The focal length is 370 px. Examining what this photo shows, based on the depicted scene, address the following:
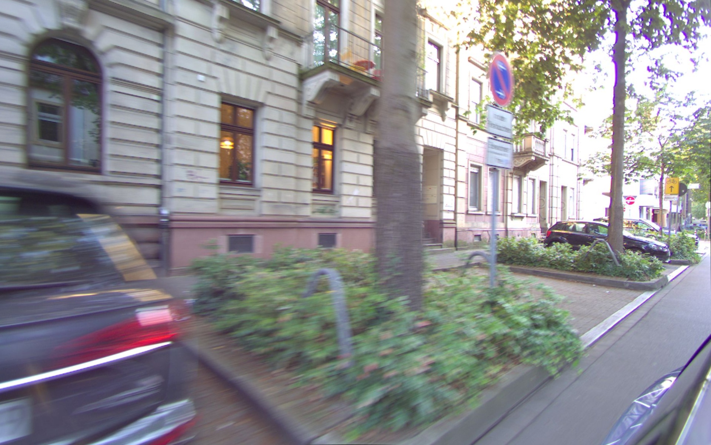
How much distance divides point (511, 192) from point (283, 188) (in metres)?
12.7

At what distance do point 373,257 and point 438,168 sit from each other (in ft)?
16.4

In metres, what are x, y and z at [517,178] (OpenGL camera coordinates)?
(8.35, 1.90, -18.35)

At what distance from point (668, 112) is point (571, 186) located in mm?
9231

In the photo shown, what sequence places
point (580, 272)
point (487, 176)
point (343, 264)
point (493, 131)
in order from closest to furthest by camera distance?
point (493, 131)
point (343, 264)
point (580, 272)
point (487, 176)

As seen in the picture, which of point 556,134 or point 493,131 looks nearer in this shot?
point 493,131

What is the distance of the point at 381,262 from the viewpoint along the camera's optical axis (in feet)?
32.6

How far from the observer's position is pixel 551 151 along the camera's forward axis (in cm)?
2150

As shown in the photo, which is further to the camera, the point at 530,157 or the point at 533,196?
the point at 533,196

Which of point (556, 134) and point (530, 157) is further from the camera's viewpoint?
point (556, 134)

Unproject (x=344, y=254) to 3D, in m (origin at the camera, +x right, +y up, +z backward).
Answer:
(-0.08, -0.48, -5.12)

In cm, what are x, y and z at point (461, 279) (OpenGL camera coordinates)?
(263, -139, -869)

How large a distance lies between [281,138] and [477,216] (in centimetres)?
1003

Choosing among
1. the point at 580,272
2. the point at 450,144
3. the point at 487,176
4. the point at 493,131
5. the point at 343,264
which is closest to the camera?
the point at 493,131

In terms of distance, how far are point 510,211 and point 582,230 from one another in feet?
13.2

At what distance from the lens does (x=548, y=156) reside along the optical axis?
17813mm

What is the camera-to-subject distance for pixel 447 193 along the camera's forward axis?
1386 cm

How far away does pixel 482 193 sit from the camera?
16022 millimetres

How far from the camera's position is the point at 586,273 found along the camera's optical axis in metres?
9.08

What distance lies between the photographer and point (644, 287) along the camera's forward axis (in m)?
8.15

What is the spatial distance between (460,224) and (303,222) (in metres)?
7.48

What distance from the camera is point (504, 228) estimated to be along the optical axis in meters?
17.3

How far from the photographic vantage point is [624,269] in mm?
8796
